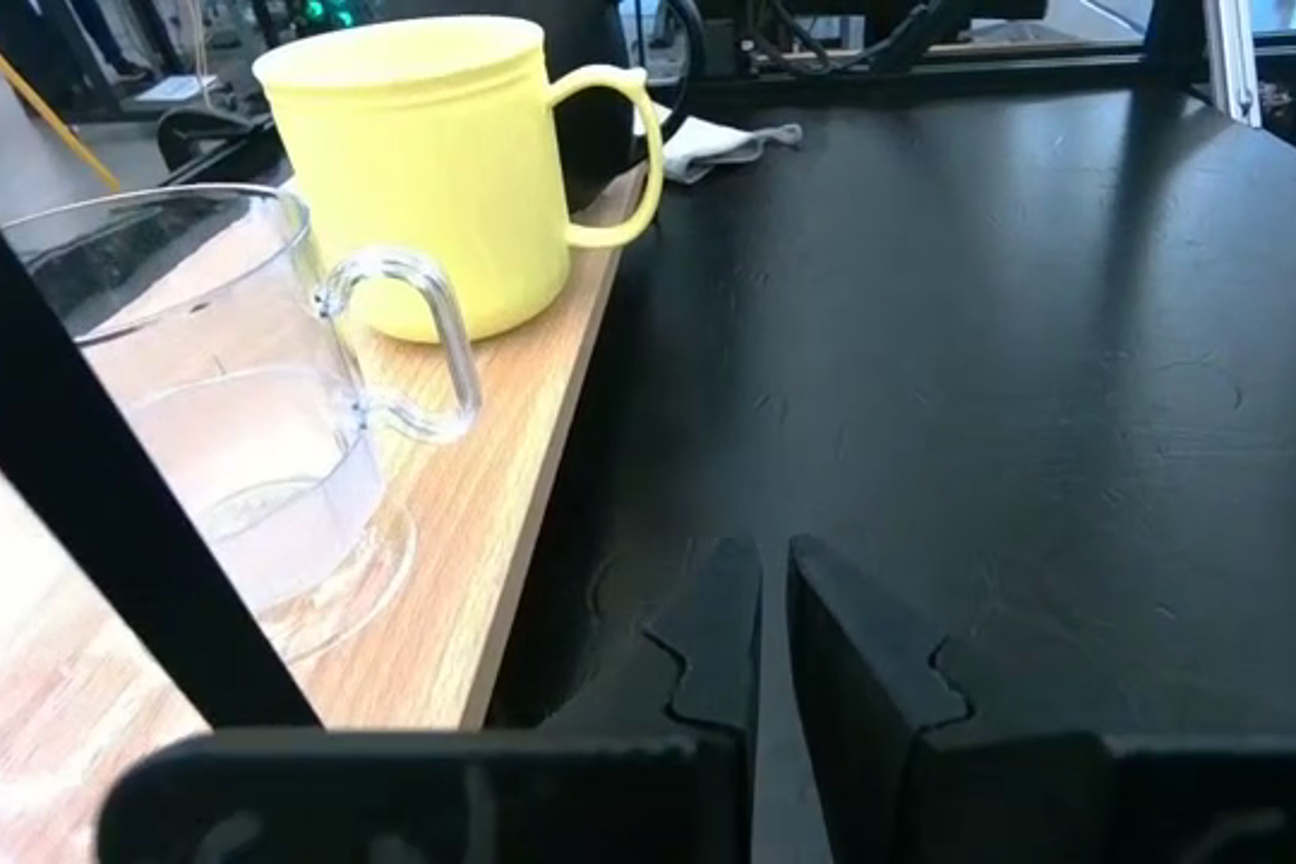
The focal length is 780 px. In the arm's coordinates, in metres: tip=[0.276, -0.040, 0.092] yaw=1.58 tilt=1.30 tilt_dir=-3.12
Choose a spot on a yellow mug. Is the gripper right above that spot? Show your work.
Yellow mug: pixel (421, 166)
Spot straight below the gripper: below the image
Offset right in the image ≈ -0.095 m
Offset up in the image ≈ 0.158 m
Image right, in the arm's axes = (cos(yaw), sin(yaw)) = (cos(1.58), sin(1.58)) = (-0.009, 1.000)
Image up, in the arm's axes = (-sin(yaw), cos(yaw)) = (-1.000, -0.009)
Move = offset right × image right + offset up × image up = -0.095 × (-0.009, 1.000) + 0.158 × (-1.000, -0.009) = (-0.157, -0.096) m
Target = tip + move = (0.276, -0.040) + (-0.157, -0.096) = (0.119, -0.136) m
Length of the move = √((-0.157)² + (-0.096)²) = 0.184 m
Lined up (within 0.02 m)? 0.184 ≥ 0.02, so no
